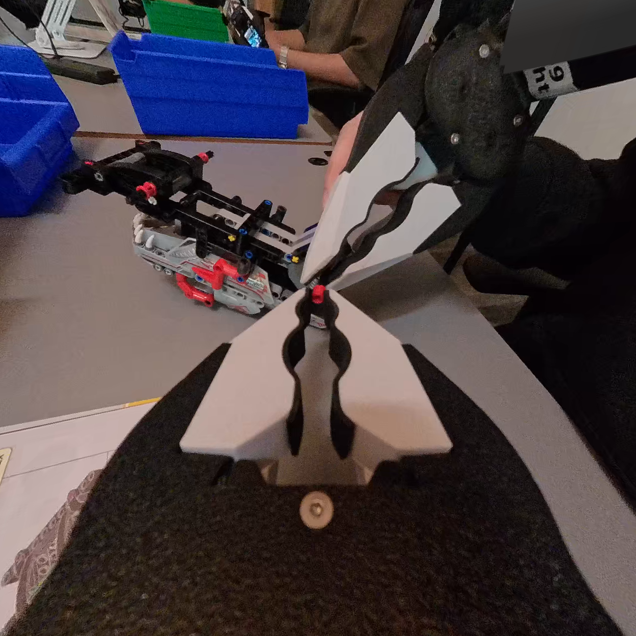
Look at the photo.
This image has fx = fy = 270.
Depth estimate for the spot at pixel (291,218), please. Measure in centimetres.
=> approximately 34.8 cm
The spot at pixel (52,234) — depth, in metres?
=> approximately 0.274 m
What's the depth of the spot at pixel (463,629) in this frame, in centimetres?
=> approximately 3.7 cm
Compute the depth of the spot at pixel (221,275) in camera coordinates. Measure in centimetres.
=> approximately 19.7 cm
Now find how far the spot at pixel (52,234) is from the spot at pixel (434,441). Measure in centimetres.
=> approximately 37.4 cm
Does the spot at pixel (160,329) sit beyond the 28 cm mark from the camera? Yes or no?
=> no
